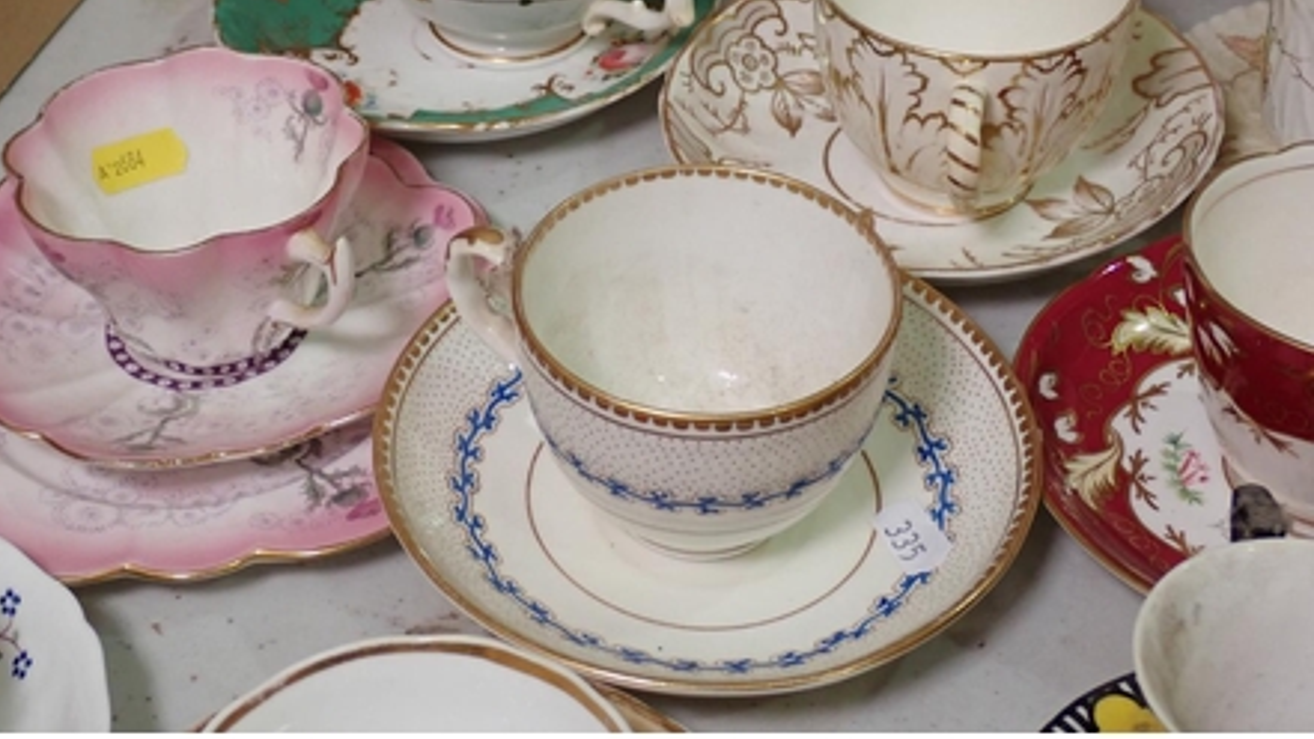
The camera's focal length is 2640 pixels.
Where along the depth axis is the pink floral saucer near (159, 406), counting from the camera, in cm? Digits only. 63.5
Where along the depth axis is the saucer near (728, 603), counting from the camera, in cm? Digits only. 57.2
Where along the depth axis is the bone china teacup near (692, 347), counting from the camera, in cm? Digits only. 62.0
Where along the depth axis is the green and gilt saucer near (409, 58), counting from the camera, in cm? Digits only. 75.2
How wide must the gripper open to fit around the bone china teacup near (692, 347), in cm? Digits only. 8.5
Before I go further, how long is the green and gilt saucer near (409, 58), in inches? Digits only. 5.0
